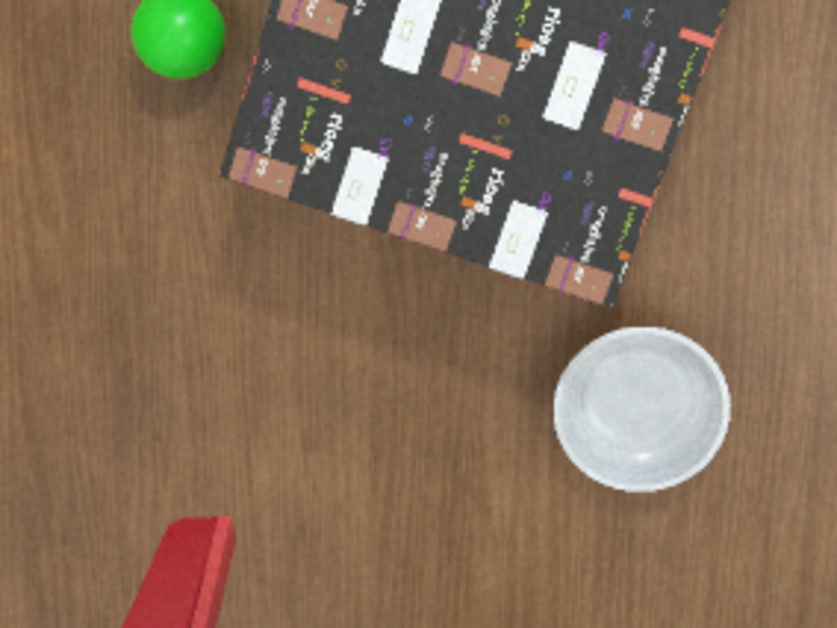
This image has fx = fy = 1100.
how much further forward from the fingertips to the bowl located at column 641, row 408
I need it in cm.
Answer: 30.9 cm
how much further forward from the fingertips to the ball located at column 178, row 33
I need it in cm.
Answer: 33.9 cm
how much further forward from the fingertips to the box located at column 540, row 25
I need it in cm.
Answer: 30.0 cm
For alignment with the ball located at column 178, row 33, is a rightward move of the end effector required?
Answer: no
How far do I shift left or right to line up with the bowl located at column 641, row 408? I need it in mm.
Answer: right by 71 mm
